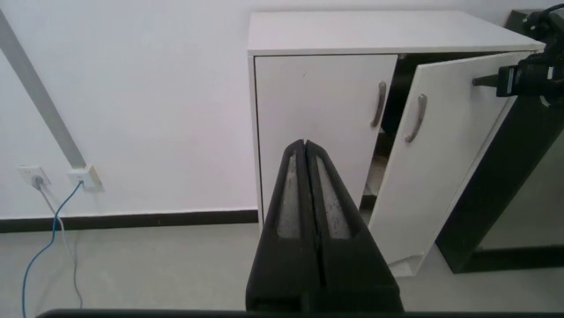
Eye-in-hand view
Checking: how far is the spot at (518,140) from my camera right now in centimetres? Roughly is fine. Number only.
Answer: 65
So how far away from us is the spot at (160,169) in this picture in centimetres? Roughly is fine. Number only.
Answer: 90
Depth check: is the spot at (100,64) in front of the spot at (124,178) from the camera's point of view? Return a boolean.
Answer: true
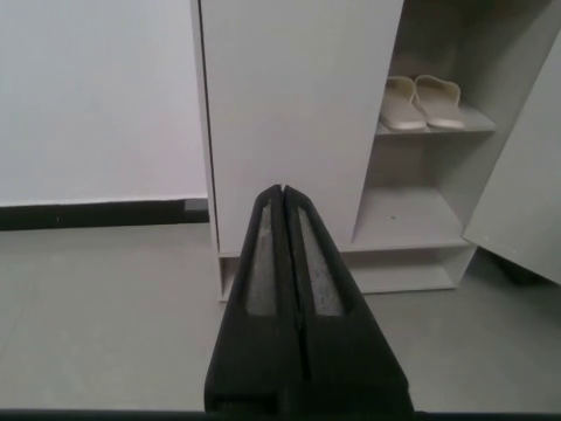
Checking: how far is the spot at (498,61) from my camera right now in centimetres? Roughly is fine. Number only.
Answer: 63
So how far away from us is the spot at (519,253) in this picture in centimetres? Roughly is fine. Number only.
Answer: 67
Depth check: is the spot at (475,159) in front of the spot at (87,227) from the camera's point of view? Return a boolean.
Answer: true
